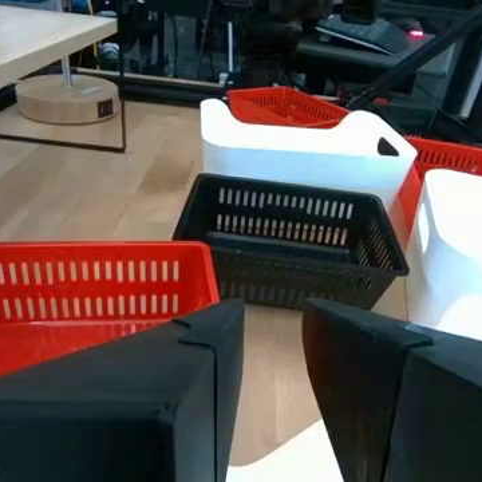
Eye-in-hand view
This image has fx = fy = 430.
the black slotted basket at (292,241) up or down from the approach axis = Down.
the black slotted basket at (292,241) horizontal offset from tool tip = 0.043 metres right.
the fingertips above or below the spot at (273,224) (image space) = Below.
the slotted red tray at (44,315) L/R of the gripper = Left.
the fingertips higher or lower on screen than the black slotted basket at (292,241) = Lower.
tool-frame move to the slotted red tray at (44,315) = 0.144 metres left, 0.094 metres down, 0.171 metres forward.
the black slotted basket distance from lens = 0.412 metres.
